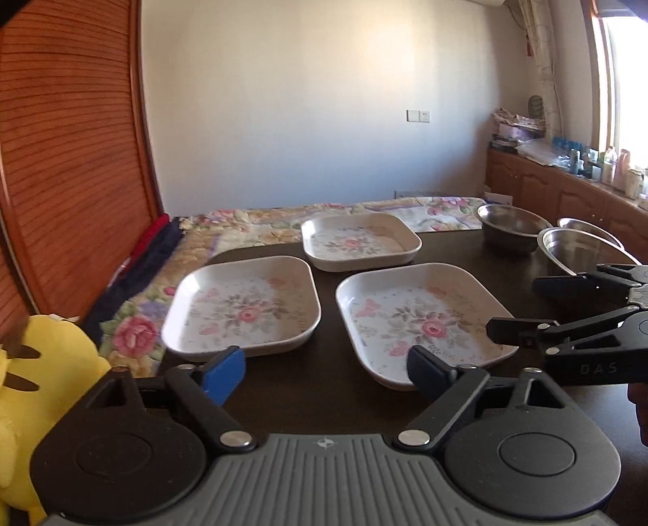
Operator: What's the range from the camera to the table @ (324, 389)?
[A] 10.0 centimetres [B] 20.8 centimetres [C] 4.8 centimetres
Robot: [B] 20.8 centimetres
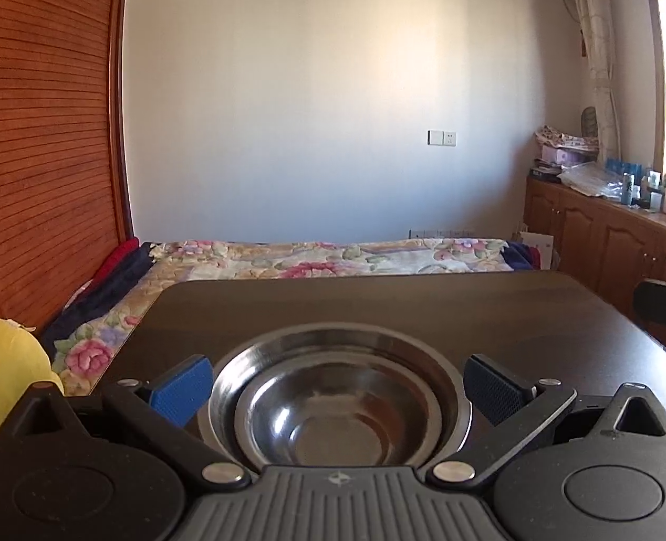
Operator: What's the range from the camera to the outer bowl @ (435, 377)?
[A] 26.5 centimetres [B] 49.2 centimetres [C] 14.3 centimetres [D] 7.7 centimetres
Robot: [A] 26.5 centimetres
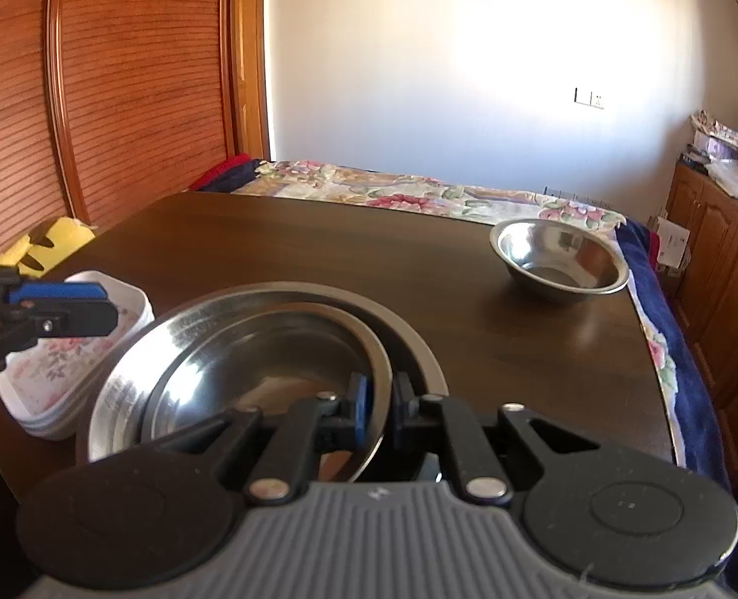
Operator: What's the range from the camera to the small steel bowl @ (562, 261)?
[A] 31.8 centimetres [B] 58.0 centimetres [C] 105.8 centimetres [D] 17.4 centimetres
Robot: [A] 31.8 centimetres
